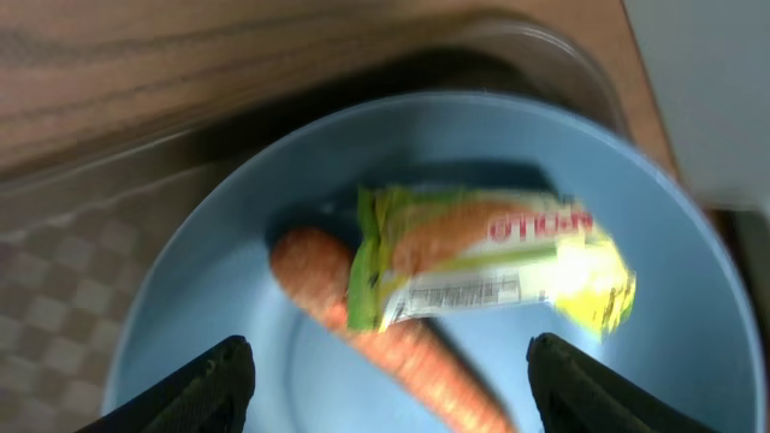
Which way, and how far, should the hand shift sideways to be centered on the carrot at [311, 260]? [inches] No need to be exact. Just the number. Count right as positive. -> -1
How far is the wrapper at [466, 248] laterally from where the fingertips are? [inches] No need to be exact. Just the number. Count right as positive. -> +1
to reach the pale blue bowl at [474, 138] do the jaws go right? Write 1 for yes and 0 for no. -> 1
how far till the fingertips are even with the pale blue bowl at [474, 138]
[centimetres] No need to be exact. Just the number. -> 7
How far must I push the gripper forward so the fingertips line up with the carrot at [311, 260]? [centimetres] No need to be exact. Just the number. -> 4
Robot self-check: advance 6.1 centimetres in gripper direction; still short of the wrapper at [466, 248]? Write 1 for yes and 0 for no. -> 0
